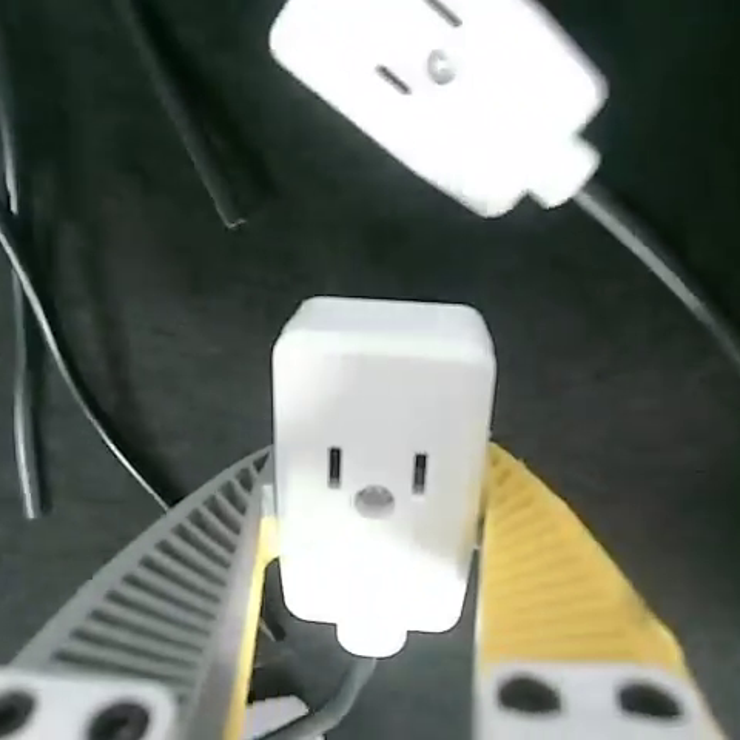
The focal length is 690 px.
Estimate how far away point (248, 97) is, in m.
0.157
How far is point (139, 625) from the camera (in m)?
0.089
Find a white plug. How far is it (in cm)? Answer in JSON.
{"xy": [383, 381], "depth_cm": 11.0}
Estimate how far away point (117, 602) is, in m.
0.092
